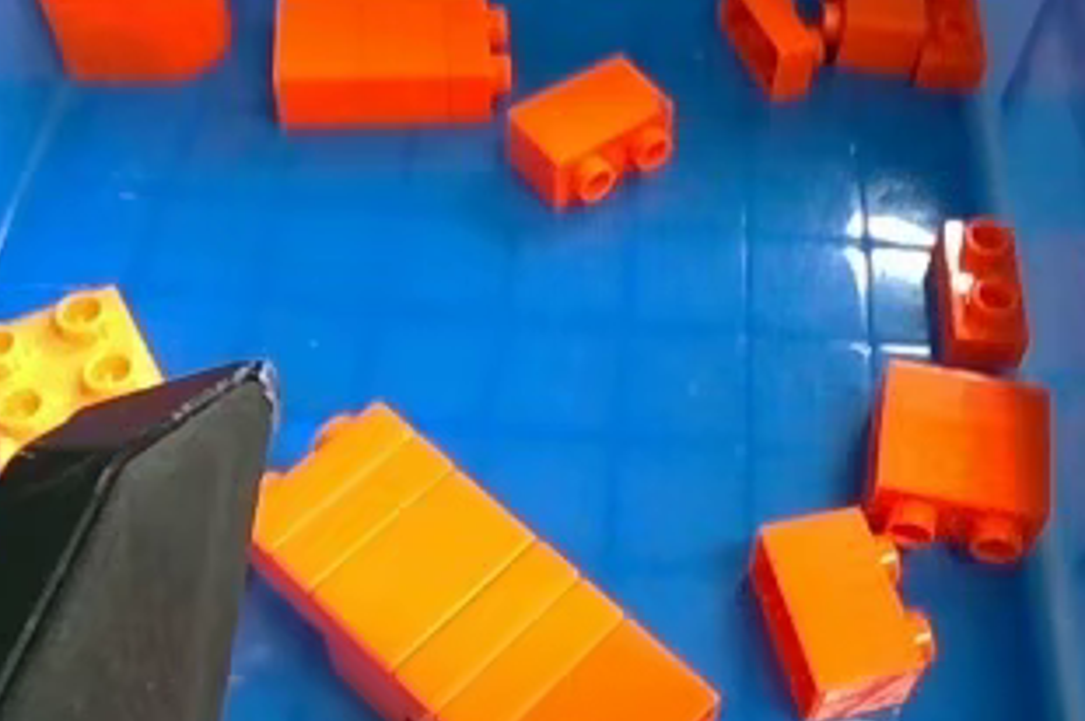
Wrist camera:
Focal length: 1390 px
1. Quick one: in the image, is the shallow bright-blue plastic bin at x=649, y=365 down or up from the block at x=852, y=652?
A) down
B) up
B)
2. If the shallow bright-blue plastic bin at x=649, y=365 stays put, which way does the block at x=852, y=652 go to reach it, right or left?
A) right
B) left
B)
